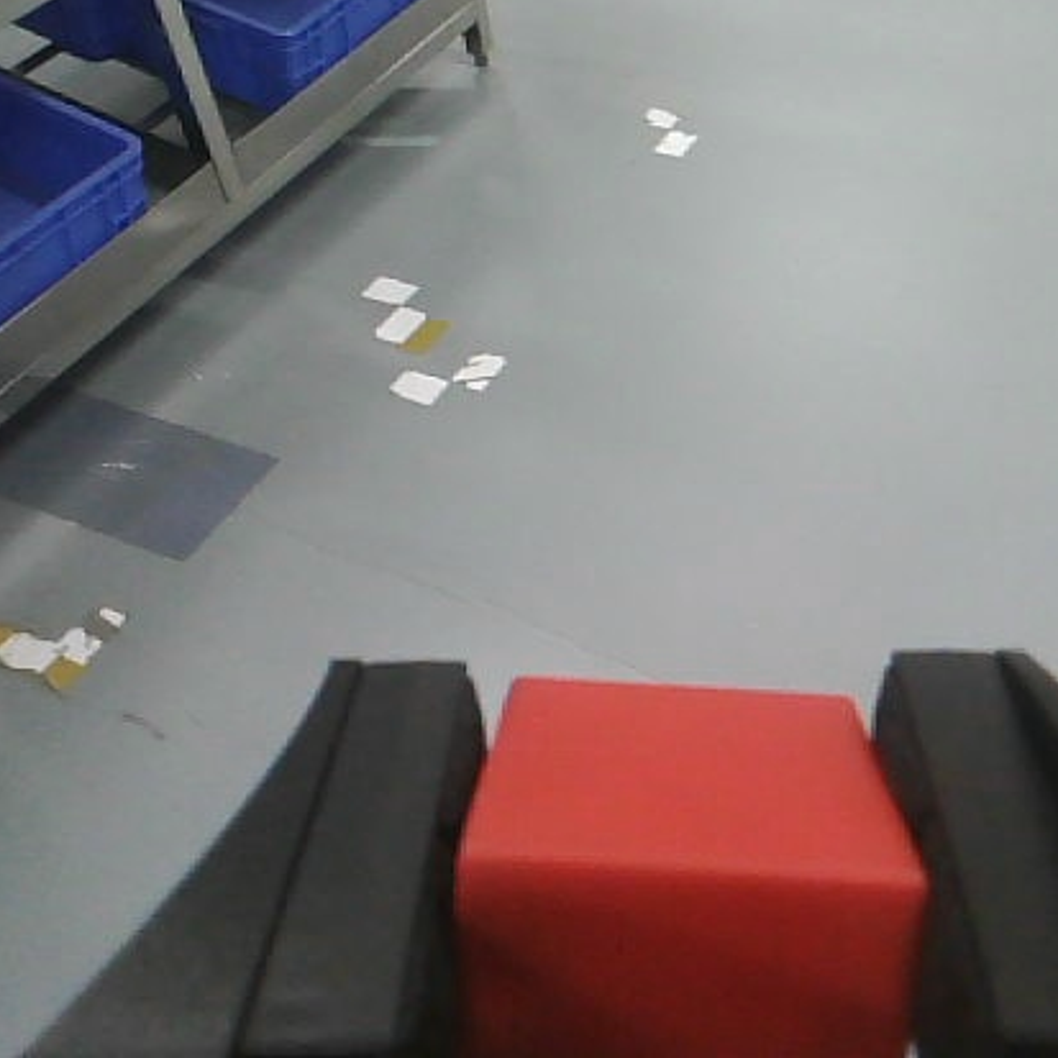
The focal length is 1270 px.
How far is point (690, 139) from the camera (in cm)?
197.3
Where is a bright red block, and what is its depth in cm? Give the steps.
Location: (692, 864)
Opposite edges: (457, 867), (923, 867)
Span in the image = 923 − 457 = 466 px
Real span ≈ 3.6 cm
Depth = focal length × real span ÷ span in the image = 1270 × 3.6 ÷ 466 = 9.8 cm
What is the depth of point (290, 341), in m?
1.693
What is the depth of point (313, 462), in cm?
152.4
